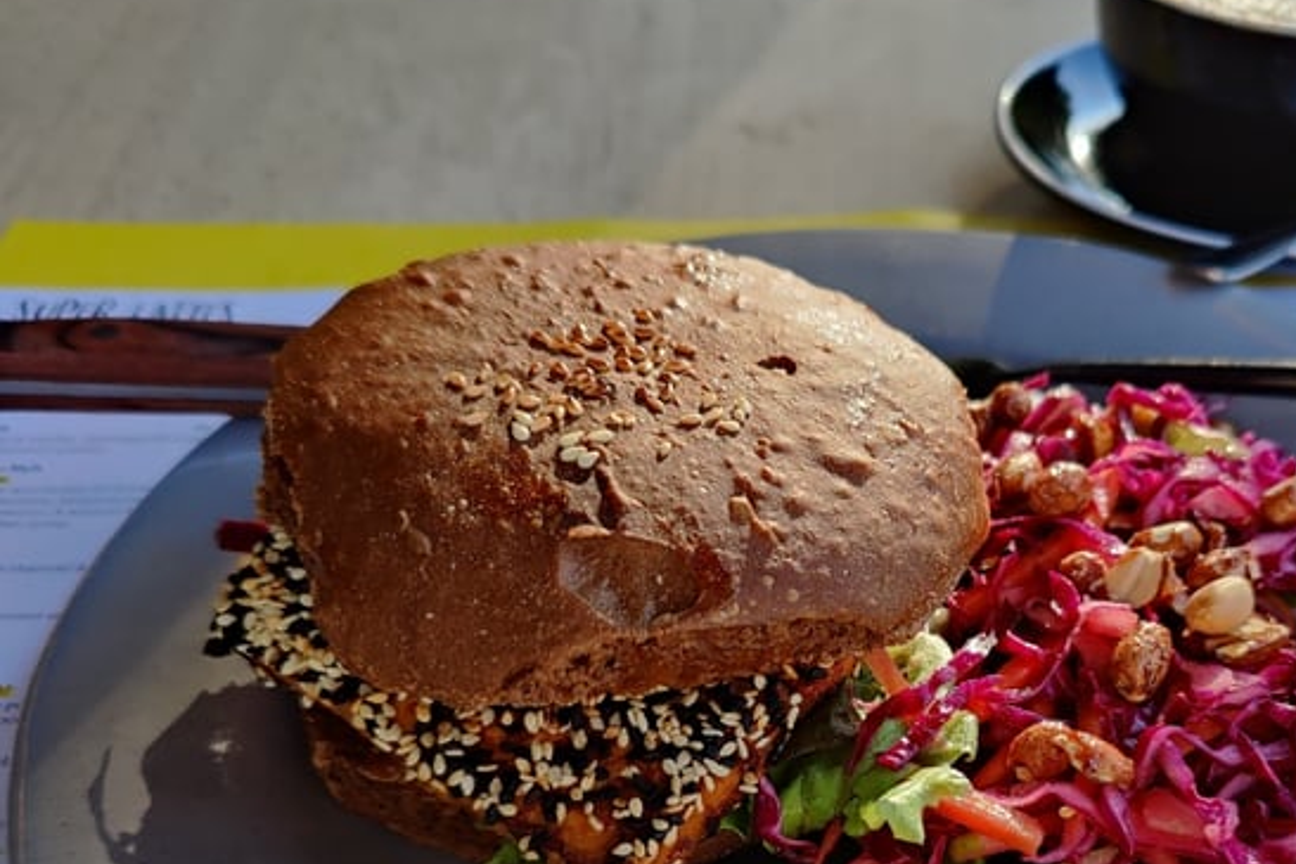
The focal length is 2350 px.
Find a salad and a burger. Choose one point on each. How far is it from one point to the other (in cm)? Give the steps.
Salad: at (1119, 768), depth: about 42.0 cm
Burger: at (593, 540), depth: about 39.3 cm
Gap in the image plane: about 9.9 cm
Depth gap = 42.0 - 39.3 = 2.7 cm
Total distance = sqrt(gap in the image plane^2 + depth gap^2) = sqrt(9.9^2 + 2.7^2) = 10.3 cm
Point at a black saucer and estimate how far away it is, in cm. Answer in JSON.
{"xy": [1195, 216], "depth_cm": 58.2}
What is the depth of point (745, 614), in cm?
39.7
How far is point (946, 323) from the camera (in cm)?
51.5
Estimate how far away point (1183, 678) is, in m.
0.438
